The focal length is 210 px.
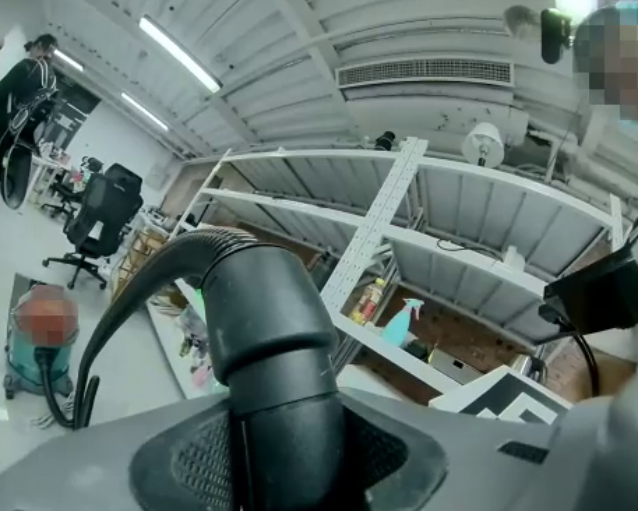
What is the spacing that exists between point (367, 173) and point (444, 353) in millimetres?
1067

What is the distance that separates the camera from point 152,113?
3.075m

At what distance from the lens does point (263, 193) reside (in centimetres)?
249.4

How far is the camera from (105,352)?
84.3cm

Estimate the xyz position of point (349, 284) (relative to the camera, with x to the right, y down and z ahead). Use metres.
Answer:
(0.122, 0.111, 0.834)

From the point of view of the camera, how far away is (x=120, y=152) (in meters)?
3.468

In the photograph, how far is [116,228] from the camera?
4.512 ft

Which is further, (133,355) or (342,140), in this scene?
(342,140)

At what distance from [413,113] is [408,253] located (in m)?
1.188

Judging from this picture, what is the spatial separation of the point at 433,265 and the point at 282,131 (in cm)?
290.4

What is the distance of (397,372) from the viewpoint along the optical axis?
1.140m

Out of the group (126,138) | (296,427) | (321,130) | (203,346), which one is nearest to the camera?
(296,427)

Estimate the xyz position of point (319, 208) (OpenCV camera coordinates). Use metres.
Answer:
(0.003, -0.239, 1.088)

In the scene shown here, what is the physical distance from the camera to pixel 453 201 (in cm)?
108.3

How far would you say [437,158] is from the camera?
1.549 metres

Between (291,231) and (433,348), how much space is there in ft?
4.774

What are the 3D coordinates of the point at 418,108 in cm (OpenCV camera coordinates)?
(72.9, -106.3, 136.2)

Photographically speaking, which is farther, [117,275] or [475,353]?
[117,275]

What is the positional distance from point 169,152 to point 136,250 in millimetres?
4206

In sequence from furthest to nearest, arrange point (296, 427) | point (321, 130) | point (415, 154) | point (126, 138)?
point (126, 138) > point (321, 130) > point (415, 154) > point (296, 427)

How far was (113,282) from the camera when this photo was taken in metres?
1.573

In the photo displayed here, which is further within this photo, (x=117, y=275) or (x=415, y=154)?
(x=117, y=275)

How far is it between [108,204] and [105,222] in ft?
0.543
